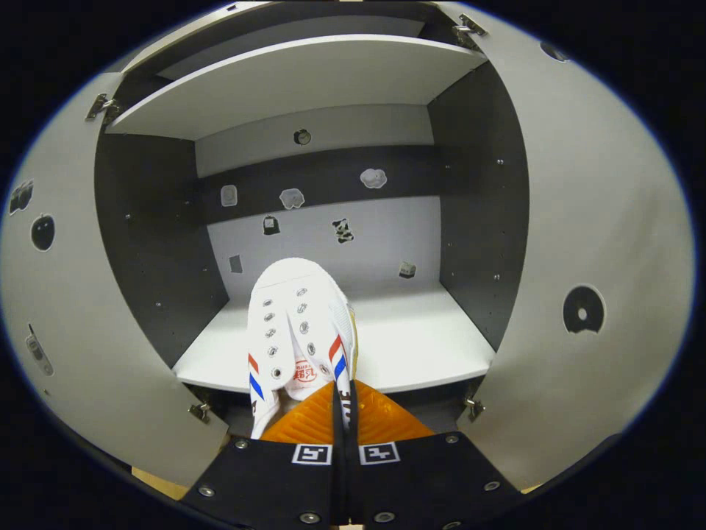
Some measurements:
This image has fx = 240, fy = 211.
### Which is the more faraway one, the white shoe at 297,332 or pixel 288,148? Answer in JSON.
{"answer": "pixel 288,148"}

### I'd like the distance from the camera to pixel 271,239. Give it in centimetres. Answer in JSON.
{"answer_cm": 48.0}

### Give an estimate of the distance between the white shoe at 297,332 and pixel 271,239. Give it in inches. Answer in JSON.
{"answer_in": 15.0}

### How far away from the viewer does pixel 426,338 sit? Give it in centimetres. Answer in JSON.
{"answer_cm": 35.5}

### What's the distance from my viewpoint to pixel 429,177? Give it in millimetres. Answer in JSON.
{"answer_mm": 434}

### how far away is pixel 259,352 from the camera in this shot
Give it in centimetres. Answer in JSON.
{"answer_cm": 13.6}

